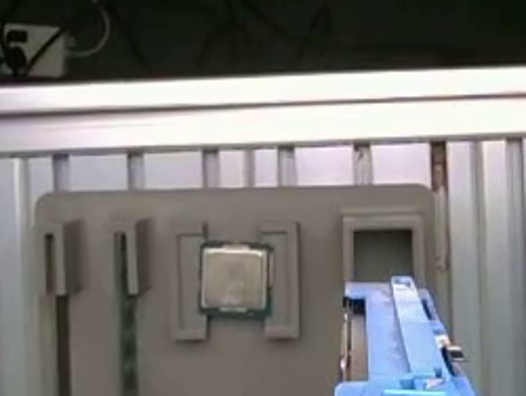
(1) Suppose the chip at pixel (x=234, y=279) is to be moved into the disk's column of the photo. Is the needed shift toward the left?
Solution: No.
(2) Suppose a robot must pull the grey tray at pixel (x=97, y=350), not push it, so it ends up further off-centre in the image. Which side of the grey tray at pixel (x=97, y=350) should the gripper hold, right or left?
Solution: Left.
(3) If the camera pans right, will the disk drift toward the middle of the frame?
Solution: Yes.
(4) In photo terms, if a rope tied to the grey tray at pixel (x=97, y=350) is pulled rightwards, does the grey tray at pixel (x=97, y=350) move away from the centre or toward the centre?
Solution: Toward the centre.
